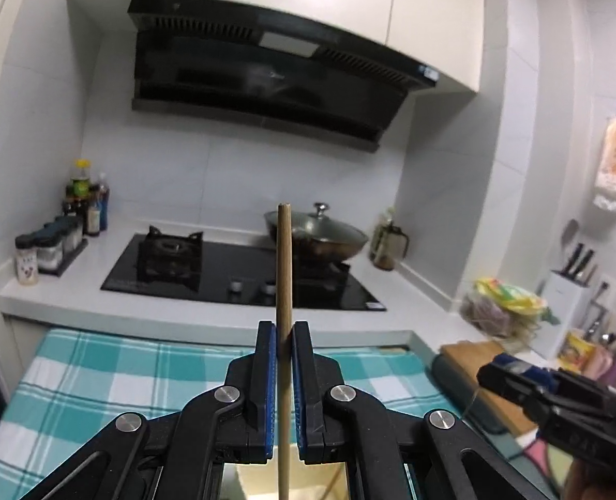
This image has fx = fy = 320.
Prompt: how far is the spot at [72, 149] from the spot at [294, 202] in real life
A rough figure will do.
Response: 33 inches.

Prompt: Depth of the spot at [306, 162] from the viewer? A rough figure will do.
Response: 46 inches.

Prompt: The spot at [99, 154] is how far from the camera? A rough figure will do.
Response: 36 inches.

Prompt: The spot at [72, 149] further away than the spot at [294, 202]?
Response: No.

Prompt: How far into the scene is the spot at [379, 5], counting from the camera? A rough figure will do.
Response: 27 inches.

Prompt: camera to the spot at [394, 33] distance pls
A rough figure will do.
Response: 29 inches.

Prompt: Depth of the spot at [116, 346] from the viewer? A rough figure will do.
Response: 21 inches.

